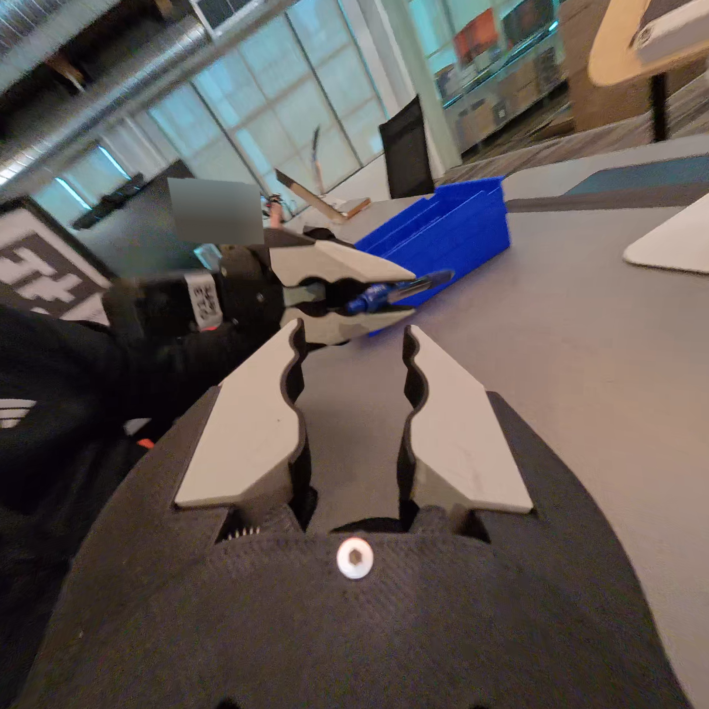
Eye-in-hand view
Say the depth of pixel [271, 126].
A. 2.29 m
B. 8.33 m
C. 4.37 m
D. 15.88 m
C. 4.37 m
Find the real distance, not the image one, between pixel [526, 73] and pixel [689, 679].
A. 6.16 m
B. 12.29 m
A. 6.16 m
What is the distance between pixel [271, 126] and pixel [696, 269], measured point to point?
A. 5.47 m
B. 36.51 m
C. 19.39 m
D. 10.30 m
A. 5.47 m
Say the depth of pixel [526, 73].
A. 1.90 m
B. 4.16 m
B. 4.16 m
